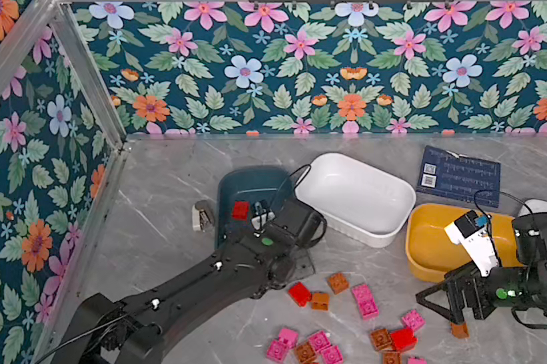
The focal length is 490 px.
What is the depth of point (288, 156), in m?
1.182
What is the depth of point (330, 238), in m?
1.031
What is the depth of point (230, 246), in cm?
61.6
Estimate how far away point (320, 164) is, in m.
1.086
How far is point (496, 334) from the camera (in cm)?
90.8
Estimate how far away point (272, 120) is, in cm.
122.2
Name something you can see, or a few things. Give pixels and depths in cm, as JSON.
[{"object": "pink double lego brick", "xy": [368, 307], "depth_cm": 93.1}, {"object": "pink lego brick cluster", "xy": [332, 354], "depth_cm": 86.6}, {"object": "orange lego brick", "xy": [339, 283], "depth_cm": 95.6}, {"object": "red lego brick", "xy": [403, 339], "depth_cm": 88.1}, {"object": "dark blue printed card", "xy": [444, 174], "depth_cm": 113.5}, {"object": "orange brown lego brick", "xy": [382, 339], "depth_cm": 89.1}]
